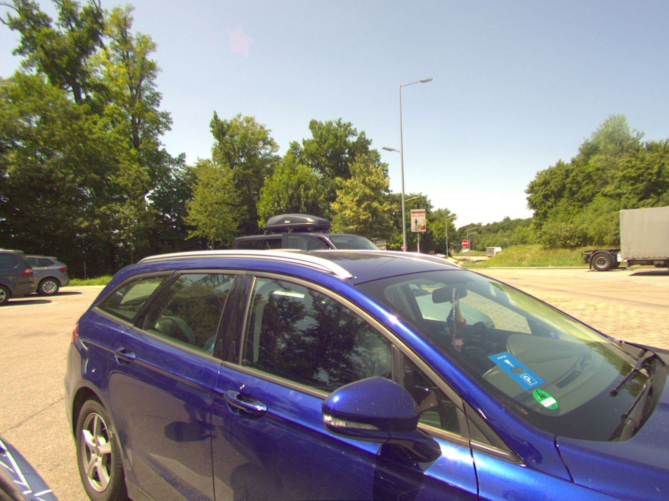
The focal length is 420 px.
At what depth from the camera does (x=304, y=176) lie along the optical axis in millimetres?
36346

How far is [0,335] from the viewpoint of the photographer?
796 cm

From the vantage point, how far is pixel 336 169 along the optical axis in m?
71.6

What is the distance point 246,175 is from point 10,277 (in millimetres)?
31871

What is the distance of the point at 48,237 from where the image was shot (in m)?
27.5

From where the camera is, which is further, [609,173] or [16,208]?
[609,173]

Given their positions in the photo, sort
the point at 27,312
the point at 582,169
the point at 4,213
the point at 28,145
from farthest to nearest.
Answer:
the point at 582,169 → the point at 28,145 → the point at 4,213 → the point at 27,312

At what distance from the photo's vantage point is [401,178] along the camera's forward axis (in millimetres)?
27147

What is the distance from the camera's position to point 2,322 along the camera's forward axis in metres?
9.61

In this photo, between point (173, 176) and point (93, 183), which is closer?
point (93, 183)

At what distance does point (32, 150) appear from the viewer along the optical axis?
25.5 meters

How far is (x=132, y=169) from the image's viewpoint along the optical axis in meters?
30.1

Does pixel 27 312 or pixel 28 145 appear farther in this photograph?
pixel 28 145

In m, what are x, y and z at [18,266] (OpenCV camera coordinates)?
(-9.94, 0.50, 13.28)

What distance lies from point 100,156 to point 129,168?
2213 mm

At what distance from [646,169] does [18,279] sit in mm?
42812

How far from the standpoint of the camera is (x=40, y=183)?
25040 mm

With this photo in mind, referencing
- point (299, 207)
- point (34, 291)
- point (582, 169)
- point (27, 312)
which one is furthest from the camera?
point (582, 169)

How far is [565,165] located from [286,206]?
3568cm

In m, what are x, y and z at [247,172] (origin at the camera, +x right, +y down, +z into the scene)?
(-10.51, -9.19, 50.47)

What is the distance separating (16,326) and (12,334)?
46.0 inches

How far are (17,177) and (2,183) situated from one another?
439 centimetres

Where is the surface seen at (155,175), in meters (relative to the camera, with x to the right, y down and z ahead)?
(-15.44, -6.30, 36.15)
